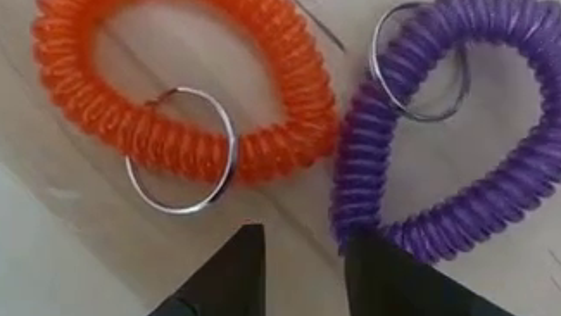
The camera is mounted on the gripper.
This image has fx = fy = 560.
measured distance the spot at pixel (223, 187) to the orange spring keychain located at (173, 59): 1.1 inches
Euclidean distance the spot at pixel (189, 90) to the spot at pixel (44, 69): 1.1 inches
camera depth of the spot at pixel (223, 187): 4.3 inches
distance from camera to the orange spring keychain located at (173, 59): 4.3 inches
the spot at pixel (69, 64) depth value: 4.0 inches
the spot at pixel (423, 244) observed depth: 4.3 inches
